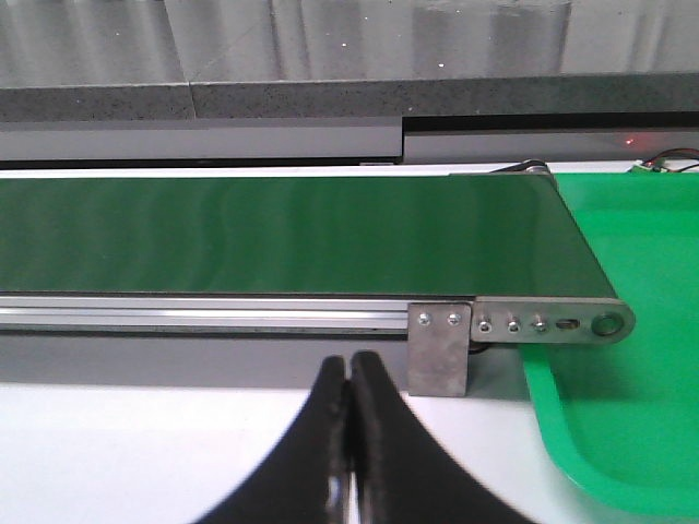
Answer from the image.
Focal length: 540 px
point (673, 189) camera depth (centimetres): 46.9
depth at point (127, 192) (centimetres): 40.4
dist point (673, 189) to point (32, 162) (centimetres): 65.9
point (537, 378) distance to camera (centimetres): 28.6
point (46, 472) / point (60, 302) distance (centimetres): 8.8
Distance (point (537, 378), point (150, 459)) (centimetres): 21.0
